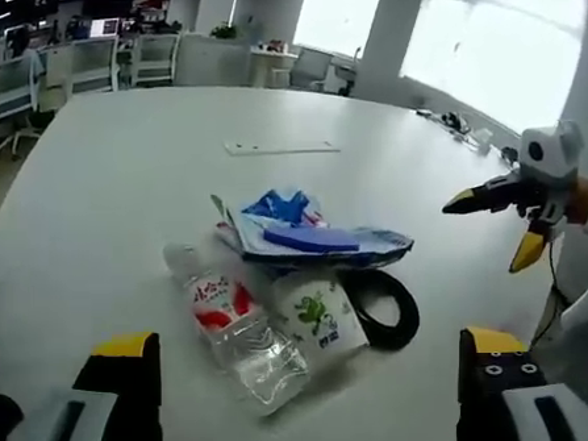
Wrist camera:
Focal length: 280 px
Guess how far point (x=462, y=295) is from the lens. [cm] About 33.2 centimeters
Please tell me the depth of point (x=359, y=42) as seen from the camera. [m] About 2.984 meters
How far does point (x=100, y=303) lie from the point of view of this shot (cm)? About 21.9 centimeters
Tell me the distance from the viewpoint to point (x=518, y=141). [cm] About 169.1 centimeters
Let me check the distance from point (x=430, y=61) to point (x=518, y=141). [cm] About 123.2 centimeters
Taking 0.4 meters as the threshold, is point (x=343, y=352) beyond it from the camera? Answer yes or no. No
